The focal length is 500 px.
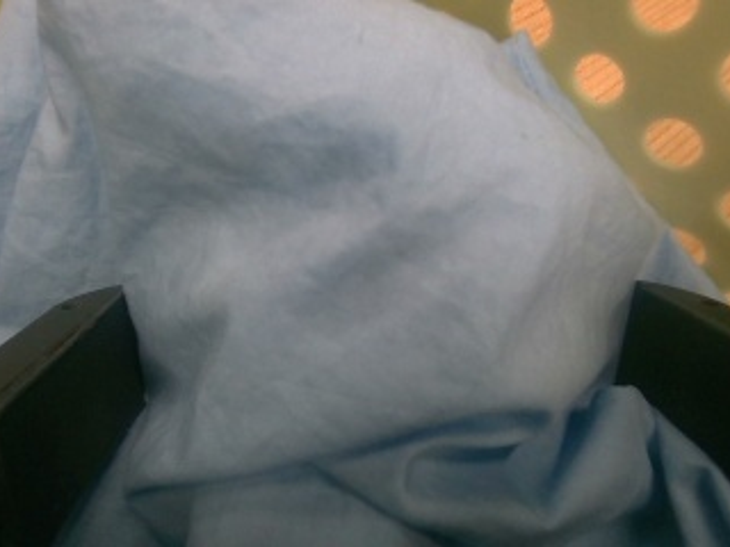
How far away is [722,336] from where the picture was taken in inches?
2.79

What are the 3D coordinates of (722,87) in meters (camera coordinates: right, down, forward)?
(0.048, -0.025, 0.070)

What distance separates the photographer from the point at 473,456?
0.242 feet

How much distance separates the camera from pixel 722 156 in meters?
0.075

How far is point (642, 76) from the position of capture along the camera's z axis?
7.7 centimetres

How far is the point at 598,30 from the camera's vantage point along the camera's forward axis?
0.077 metres

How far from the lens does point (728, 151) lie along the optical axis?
0.074 meters

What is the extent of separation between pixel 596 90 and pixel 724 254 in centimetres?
3.2

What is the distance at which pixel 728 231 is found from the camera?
8.3 centimetres

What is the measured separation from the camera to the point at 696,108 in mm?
74

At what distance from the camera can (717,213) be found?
8.2 centimetres

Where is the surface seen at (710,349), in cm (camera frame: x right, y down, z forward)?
(4.8, 1.1, 7.3)

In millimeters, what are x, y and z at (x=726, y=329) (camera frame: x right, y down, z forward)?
(49, 8, 71)
